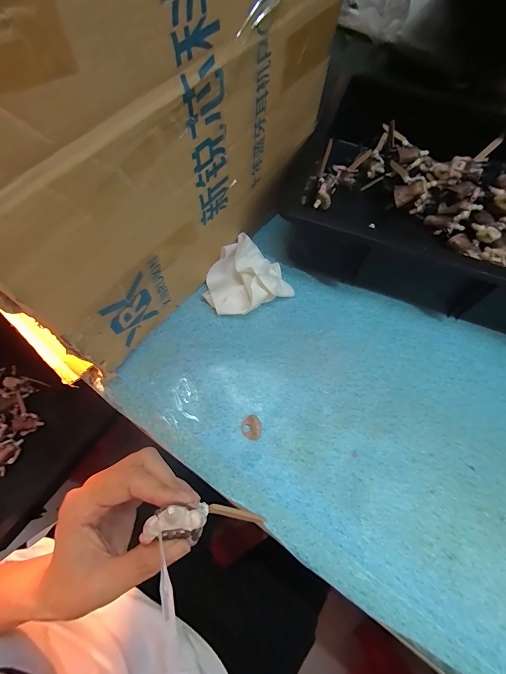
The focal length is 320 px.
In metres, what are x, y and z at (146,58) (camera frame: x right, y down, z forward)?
(-0.058, -0.152, 0.175)

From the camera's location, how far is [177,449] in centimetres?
32.9

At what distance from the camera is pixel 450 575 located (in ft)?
0.956

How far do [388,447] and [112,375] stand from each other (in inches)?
11.65

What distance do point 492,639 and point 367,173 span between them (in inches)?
21.03

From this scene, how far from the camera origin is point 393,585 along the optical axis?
0.949 ft

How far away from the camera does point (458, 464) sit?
329 mm

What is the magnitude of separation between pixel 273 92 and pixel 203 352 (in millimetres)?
256

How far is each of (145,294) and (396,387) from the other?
11.21 inches

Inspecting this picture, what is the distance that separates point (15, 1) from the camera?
4.83 inches

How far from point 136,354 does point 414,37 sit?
2.883 feet

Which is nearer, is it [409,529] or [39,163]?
[39,163]

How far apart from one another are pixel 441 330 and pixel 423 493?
0.604ft

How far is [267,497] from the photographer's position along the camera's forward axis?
0.312 meters

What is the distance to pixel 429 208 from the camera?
16.78 inches

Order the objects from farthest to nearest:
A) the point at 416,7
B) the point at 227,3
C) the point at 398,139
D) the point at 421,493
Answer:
1. the point at 416,7
2. the point at 398,139
3. the point at 421,493
4. the point at 227,3

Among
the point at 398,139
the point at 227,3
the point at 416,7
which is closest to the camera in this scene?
the point at 227,3

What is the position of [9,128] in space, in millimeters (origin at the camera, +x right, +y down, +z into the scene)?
(-110, -95, 146)

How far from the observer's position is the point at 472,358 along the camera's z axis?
37.2 centimetres

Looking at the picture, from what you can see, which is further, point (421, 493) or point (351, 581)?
point (421, 493)

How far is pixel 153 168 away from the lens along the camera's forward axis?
219 millimetres

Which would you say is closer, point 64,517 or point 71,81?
point 71,81

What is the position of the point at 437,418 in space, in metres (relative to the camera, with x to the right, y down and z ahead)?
(0.199, 0.087, 0.346)
